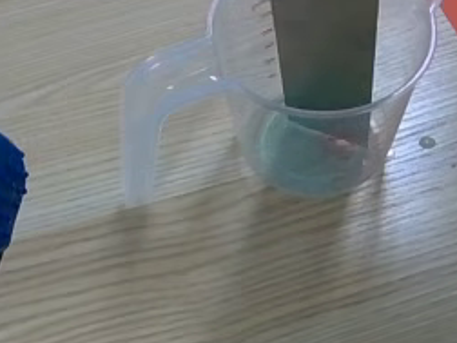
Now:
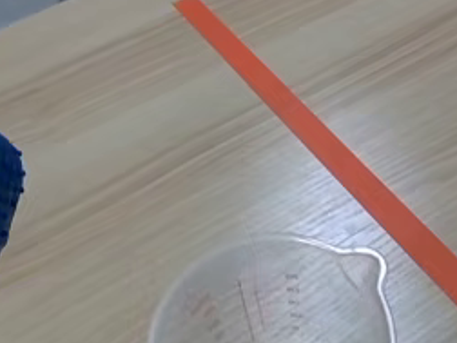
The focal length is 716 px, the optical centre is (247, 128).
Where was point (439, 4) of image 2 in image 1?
out of view
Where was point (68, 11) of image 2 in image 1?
out of view
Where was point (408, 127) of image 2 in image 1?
out of view
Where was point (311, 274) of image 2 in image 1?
out of view
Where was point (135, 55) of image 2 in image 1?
out of view
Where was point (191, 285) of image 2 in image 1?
out of view
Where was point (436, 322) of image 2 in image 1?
out of view
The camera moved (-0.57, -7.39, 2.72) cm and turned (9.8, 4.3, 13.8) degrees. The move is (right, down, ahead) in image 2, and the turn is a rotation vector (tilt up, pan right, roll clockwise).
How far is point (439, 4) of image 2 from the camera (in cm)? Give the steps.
Same point in image 1: out of view, so can't triangulate
Depth by eye ≈ 52.8 cm
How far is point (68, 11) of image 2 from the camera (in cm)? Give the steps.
Same point in image 1: out of view, so can't triangulate
Depth by eye ≈ 57.7 cm
